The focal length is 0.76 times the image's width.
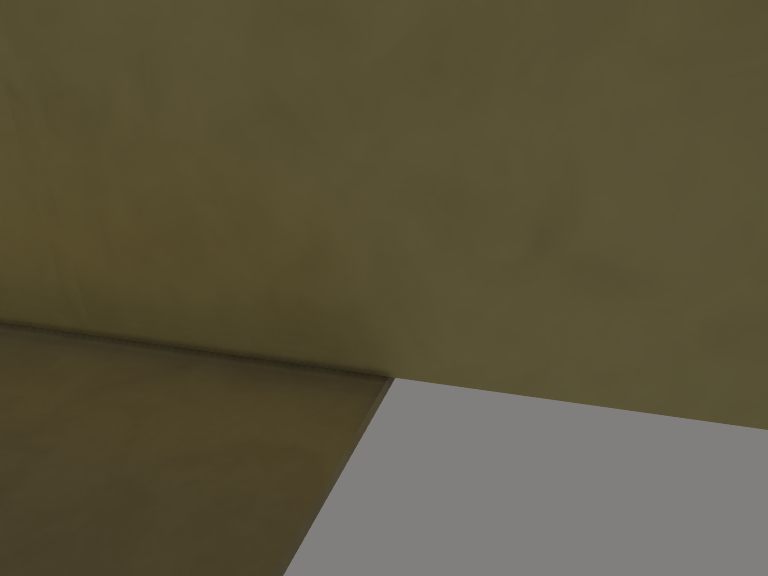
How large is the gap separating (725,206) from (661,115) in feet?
1.02

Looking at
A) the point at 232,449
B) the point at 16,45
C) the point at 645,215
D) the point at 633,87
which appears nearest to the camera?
the point at 633,87

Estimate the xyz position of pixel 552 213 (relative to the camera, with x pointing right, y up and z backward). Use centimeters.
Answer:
(51.0, 22.6, -179.4)

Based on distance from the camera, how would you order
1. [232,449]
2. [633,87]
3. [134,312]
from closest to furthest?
[633,87]
[232,449]
[134,312]

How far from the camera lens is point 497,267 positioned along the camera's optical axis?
191.8cm

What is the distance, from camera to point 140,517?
162.7 cm

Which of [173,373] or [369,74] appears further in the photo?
[173,373]

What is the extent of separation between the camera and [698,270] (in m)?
1.73

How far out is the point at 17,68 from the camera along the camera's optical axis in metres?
2.21

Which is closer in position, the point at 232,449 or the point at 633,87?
the point at 633,87

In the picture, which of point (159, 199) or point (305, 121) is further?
point (159, 199)

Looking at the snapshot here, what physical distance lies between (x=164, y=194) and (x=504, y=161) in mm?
1266

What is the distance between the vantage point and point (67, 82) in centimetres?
216.1

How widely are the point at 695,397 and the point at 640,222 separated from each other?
61.1 cm

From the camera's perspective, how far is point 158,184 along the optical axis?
7.258 feet

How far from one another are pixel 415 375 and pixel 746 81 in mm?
1353

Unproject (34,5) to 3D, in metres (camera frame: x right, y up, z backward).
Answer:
(-1.226, 0.991, -2.077)

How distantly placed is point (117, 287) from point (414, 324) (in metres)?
1.29

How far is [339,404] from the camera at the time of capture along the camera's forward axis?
2.08 metres

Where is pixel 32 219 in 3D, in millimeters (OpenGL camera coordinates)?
(-1476, 288, -2488)

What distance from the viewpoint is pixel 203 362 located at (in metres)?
2.39

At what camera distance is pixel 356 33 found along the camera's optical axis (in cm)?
176.7

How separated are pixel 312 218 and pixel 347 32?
614mm
